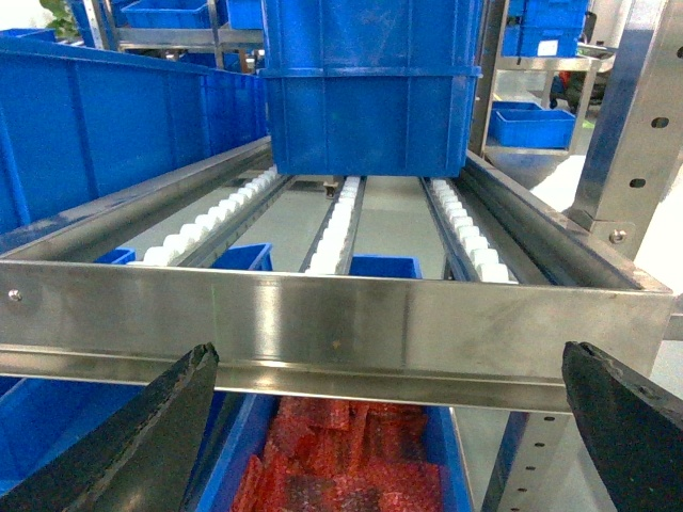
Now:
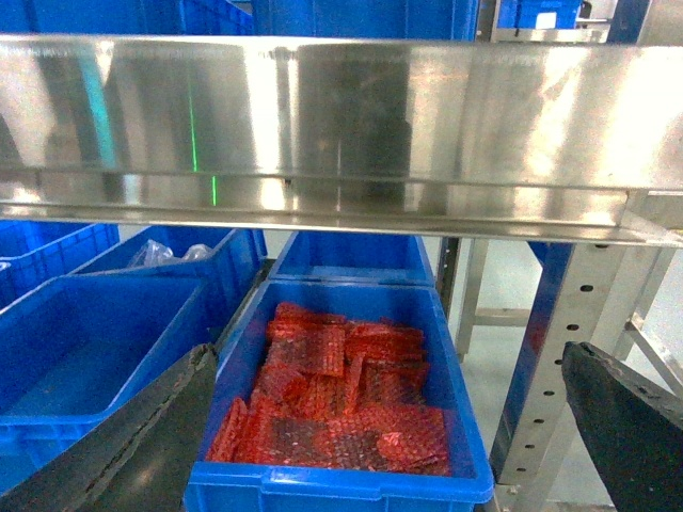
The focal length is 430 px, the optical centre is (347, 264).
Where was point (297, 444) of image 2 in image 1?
[307, 503]
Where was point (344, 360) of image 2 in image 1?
[349, 412]
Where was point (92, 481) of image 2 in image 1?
on the gripper
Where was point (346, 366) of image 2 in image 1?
[351, 419]
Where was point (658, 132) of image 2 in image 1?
hidden
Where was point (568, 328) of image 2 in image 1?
[544, 416]
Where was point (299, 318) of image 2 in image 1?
hidden
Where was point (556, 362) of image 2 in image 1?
[535, 442]
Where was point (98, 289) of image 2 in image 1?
hidden
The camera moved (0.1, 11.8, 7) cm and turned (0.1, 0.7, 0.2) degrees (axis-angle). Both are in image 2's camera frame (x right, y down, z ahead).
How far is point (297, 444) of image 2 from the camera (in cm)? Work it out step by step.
In image 1: (307, 503)
Lens distortion: small
With the camera's turn undone = (307, 503) rotated by (-0.1, -0.7, -0.2) degrees = (302, 504)
Disparity in y = 504 − 444 = 60 px
Pixels from centre = 504 − 264 = 240 px
Depth = (focal length × move down − pixels from centre × move ahead) ÷ disparity = (430 × 11.8 − 240 × 7) ÷ 60 = (5074 − 1680) ÷ 60 = 3394 ÷ 60 = 56.6 cm
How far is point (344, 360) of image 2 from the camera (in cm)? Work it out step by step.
In image 1: (349, 412)
Lens distortion: small
With the camera's turn undone = (349, 412) rotated by (-0.1, -0.7, -0.2) degrees = (344, 413)
Disparity in y = 413 − 360 = 53 px
Pixels from centre = 413 − 264 = 149 px
Depth = (focal length × move down − pixels from centre × move ahead) ÷ disparity = (430 × 11.8 − 149 × 7) ÷ 53 = (5074 − 1043) ÷ 53 = 4031 ÷ 53 = 76.1 cm
